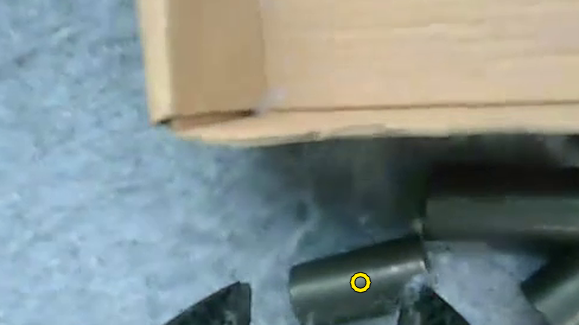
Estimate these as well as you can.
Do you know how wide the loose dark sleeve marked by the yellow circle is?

0.017 metres.

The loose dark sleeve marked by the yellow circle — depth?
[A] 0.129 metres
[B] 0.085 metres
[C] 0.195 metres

[A] 0.129 metres

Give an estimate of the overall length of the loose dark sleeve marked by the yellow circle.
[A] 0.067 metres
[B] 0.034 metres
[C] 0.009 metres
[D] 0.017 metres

[B] 0.034 metres

